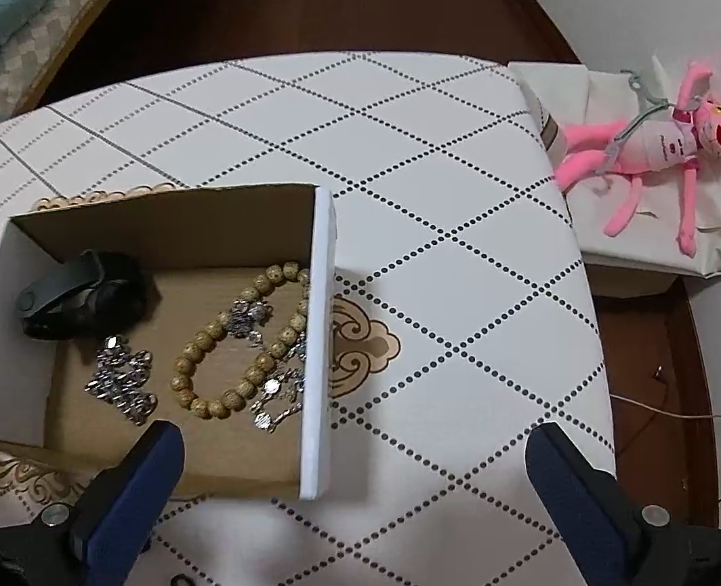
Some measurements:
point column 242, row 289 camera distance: 0.218 meters
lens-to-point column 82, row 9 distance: 0.466 meters
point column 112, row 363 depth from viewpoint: 0.197 meters
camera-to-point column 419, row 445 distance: 0.190 meters
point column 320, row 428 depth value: 0.127 meters
